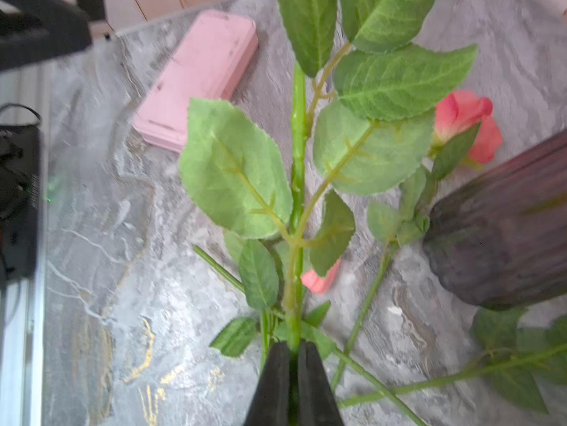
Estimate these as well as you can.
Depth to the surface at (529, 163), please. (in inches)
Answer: Estimated at 5.8 in.
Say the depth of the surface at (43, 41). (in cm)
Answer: Looks like 10.8 cm.
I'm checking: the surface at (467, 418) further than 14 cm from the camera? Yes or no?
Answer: Yes
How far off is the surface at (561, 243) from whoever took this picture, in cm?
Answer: Depth: 14.7 cm.
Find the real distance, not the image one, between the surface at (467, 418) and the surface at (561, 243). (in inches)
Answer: Close to 6.2 in.
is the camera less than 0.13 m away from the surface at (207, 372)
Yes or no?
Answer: No
